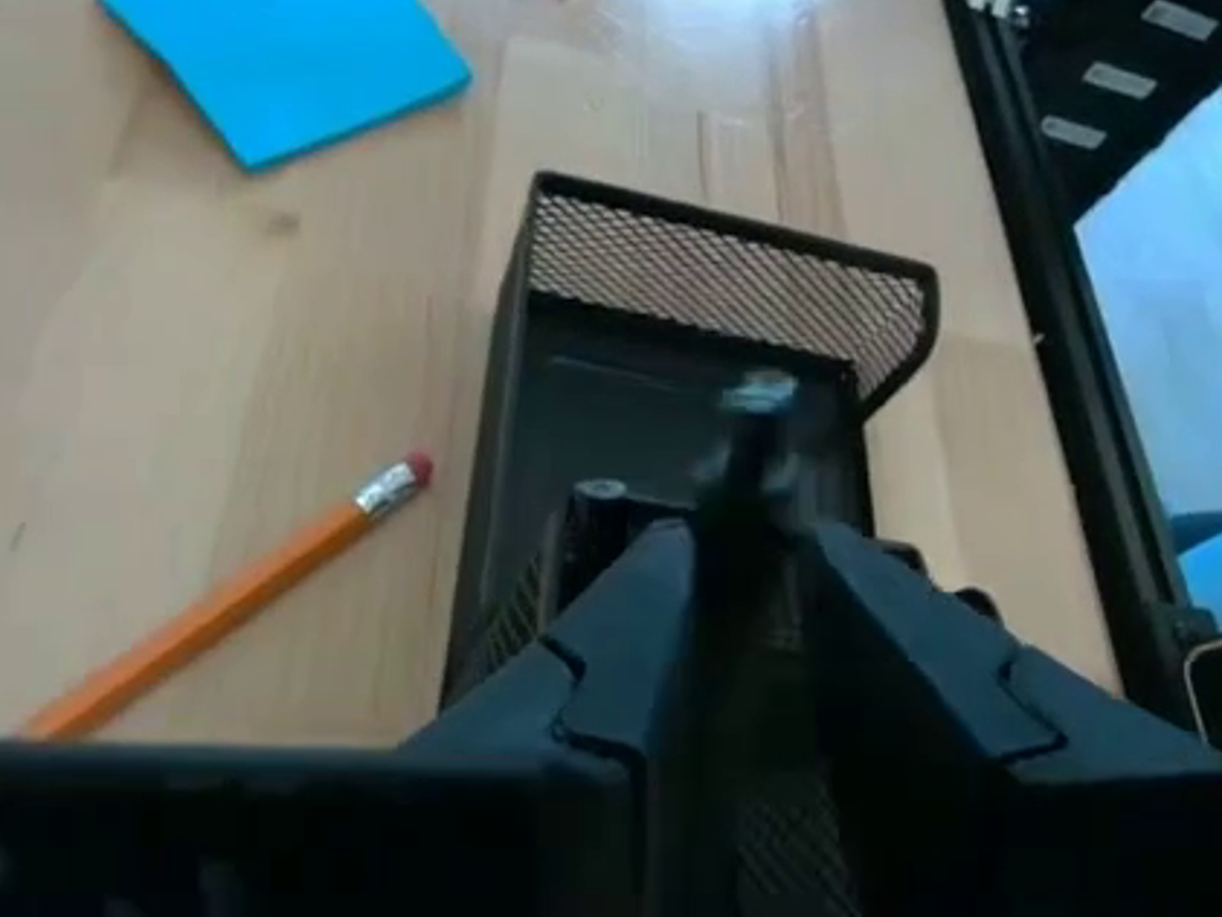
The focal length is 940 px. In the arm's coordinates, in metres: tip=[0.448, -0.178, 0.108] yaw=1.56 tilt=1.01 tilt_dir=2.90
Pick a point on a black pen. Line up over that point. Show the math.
Black pen: at (738, 465)
Where the gripper would land: (725, 567)
Error right in the picture: about -0.004 m
Error up in the picture: about 0.006 m
Picture right, in the arm's axes = (cos(yaw), sin(yaw)) = (cos(1.56), sin(1.56)) = (0.011, 1.000)
Picture up, in the arm's axes = (-sin(yaw), cos(yaw)) = (-1.000, 0.011)
Move = error right * picture right + error up * picture up = -0.004 * (0.011, 1.000) + 0.006 * (-1.000, 0.011) = (-0.006, -0.004) m
Target = tip + move = (0.448, -0.178) + (-0.006, -0.004) = (0.442, -0.182) m
Length of the move = sqrt((-0.006)^2 + (-0.004)^2) = 0.007 m
Already lined up (within 0.02 m)? 0.007 < 0.02, so yes
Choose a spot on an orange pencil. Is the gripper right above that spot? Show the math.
Orange pencil: at (239, 596)
Where the gripper would land: (725, 567)
Error right in the picture: about -0.059 m
Error up in the picture: about 0.031 m (measured in the arm's xy plane; from this camera angle, the point appears below the landing spot)
Picture right, in the arm's axes = (cos(yaw), sin(yaw)) = (cos(1.56), sin(1.56)) = (0.011, 1.000)
Picture up, in the arm's axes = (-sin(yaw), cos(yaw)) = (-1.000, 0.011)
Move = error right * picture right + error up * picture up = -0.059 * (0.011, 1.000) + 0.031 * (-1.000, 0.011) = (-0.032, -0.059) m
Target = tip + move = (0.448, -0.178) + (-0.032, -0.059) = (0.416, -0.237) m
Length of the move = sqrt((-0.032)^2 + (-0.059)^2) = 0.067 m
Lined up (within 0.02 m)? 0.067 >= 0.02, so no
